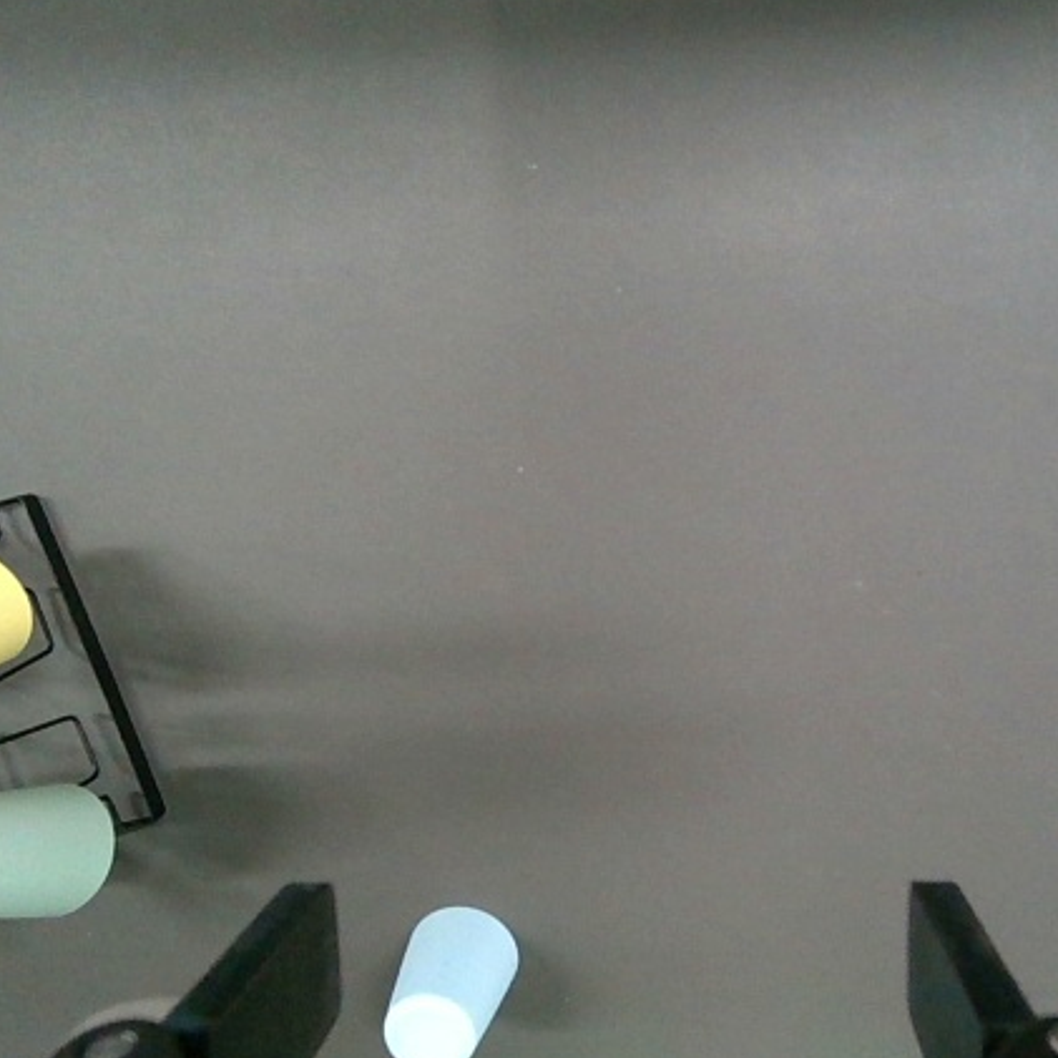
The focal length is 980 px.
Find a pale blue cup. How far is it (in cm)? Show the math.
Position in the image: (451, 988)
Edges: (400, 968), (494, 1015)
Size in the image = sqrt((494 - 400)^2 + (1015 - 968)^2) = 105 px
Real size ≈ 6.6 cm
Depth = focal length * real size / size in the image = 980 * 6.6 / 105 = 61.6 cm
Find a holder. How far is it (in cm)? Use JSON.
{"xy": [86, 684], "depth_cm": 62.9}
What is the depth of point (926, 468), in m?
0.574
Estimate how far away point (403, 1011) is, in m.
0.579
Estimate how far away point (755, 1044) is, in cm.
67.4
